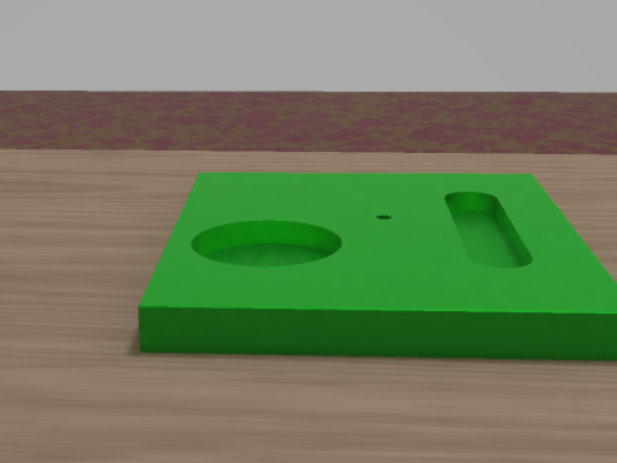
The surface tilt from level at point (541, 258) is 0°.
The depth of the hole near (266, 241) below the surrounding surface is 1cm.
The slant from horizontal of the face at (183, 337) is 90°.
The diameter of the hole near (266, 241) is 5cm.
